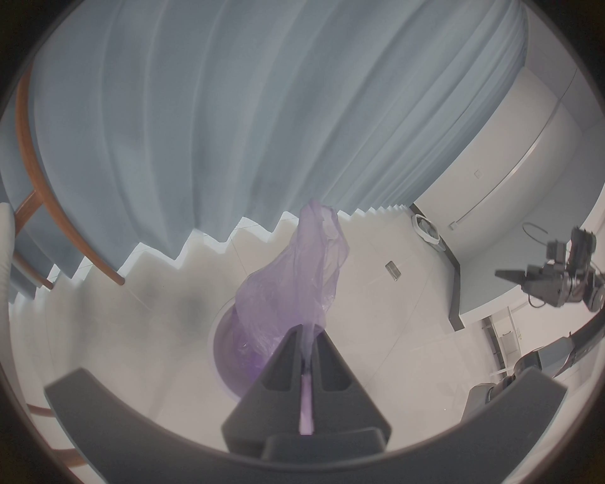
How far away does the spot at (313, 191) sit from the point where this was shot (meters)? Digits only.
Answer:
0.670
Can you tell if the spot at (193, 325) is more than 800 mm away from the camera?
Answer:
Nope
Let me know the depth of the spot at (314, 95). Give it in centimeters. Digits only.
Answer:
30.8
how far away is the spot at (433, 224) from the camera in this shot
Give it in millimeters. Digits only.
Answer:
1684
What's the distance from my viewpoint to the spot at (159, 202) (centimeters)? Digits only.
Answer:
27.3
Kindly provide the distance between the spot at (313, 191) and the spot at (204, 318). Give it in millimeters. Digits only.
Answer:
613
